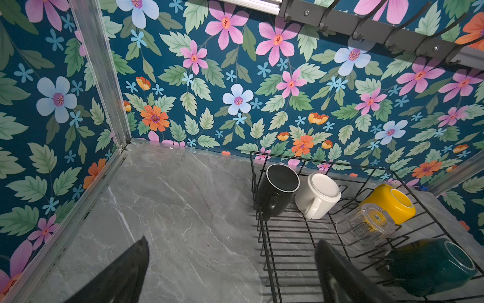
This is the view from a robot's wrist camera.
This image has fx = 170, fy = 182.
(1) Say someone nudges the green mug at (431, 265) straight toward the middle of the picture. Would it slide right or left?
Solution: Left
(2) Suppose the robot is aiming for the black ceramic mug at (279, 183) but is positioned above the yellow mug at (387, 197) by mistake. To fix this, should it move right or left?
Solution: Left
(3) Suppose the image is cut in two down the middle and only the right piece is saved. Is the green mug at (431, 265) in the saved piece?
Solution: Yes
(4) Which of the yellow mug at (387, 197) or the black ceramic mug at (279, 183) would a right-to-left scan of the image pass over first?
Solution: The yellow mug
